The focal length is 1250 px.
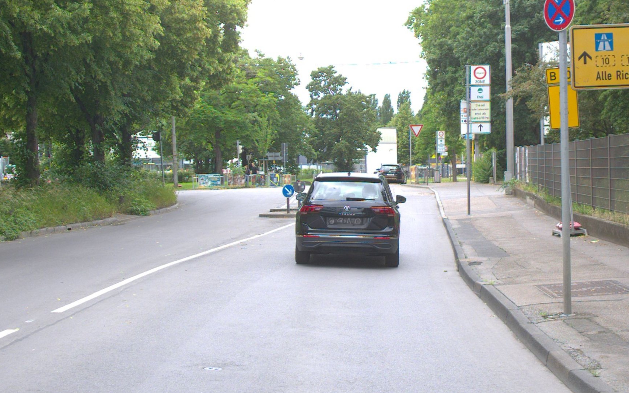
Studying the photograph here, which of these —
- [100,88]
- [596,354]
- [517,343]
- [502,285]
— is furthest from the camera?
[100,88]

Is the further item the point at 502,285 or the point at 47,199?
the point at 47,199

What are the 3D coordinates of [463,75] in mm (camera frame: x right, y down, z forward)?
(8923, -7218, 74861)

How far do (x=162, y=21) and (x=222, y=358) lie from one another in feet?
86.7

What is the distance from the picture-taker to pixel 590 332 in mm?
11286

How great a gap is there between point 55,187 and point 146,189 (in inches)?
482

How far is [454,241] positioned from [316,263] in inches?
324

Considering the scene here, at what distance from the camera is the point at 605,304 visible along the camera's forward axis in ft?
44.1

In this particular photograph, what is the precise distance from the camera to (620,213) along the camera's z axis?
25.3 meters

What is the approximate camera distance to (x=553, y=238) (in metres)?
26.7

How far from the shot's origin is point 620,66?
1957 cm

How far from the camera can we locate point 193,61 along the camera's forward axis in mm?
49826

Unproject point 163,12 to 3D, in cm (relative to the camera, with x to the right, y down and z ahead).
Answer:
(-471, -569, 3882)

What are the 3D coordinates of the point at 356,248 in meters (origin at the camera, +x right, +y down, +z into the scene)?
(0.68, 0.84, 20.53)

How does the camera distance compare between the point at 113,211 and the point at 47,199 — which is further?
the point at 113,211

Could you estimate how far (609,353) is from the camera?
10194mm

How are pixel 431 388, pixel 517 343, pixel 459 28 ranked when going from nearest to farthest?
pixel 431 388, pixel 517 343, pixel 459 28

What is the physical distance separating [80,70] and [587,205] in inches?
623

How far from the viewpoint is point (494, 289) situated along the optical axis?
15981mm

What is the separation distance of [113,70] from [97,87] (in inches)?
221

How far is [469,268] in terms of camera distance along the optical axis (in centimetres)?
2171

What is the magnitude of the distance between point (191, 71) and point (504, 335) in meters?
39.7

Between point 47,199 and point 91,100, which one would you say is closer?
point 47,199
